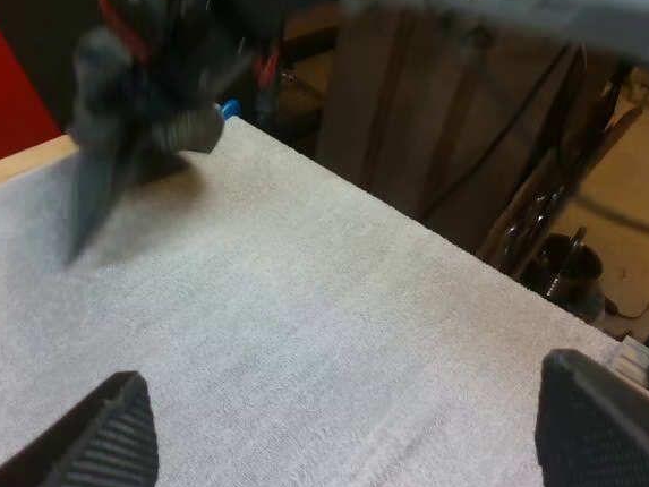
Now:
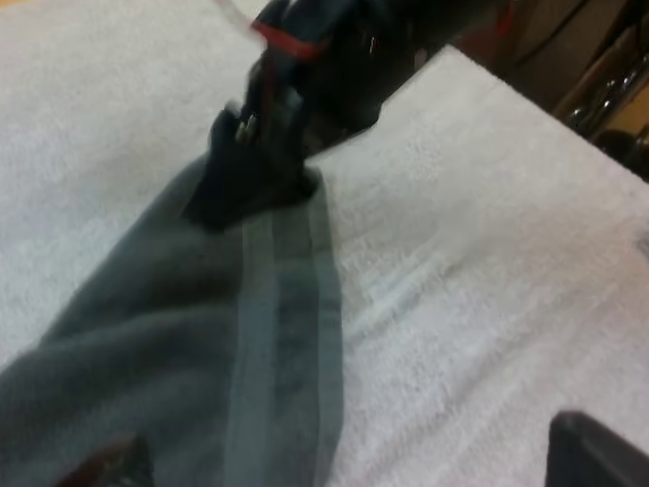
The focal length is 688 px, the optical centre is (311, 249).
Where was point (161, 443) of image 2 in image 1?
out of view
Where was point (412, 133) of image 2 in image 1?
[357, 299]
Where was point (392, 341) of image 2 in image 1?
out of view
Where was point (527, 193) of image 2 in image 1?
[475, 350]
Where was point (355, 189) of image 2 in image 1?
[305, 369]
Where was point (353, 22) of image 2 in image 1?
moved
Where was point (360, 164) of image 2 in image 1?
[308, 341]
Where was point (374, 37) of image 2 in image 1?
moved
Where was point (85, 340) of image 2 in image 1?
out of view
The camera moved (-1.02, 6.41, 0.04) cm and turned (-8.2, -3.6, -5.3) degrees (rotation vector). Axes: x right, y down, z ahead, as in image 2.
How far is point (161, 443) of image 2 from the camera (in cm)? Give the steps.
Match in image 1: out of view, so can't triangulate
Estimated depth ~ 38.2 cm
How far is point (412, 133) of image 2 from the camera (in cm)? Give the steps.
Match in image 1: (357, 299)
Lens distortion: small
With the camera's turn undone = (357, 299) rotated by (8.2, 3.6, 5.3) degrees = (400, 207)
Parallax in y = 207 - 133 = 74 px
Pixels from centre = 207 - 249 = -42 px
Depth = (focal length * move down - pixels from centre * move ahead) / parallax = (688 * 6.41 - (-42) * 0.04) / 74 = (4410.08 - (-1.68)) / 74 = 4411.76 / 74 = 59.6 cm
